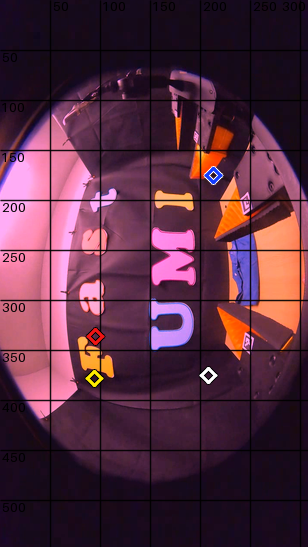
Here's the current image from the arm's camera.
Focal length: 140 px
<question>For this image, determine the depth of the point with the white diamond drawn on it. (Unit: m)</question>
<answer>Roughly 0.726 meters from the viewpoint.</answer>
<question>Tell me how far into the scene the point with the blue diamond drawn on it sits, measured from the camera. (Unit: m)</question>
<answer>Roughly 0.883 meters from the viewpoint.</answer>
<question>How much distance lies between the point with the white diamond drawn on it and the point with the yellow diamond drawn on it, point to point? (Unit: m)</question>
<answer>My estimate is 1.050 meters.</answer>
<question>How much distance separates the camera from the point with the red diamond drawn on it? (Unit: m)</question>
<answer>I'd say 0.886 meters.</answer>
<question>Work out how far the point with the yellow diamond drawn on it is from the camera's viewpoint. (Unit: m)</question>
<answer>Depth: 0.833 meters.</answer>
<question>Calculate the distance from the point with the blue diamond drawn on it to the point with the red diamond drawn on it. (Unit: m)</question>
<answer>approx 1.714 meters</answer>
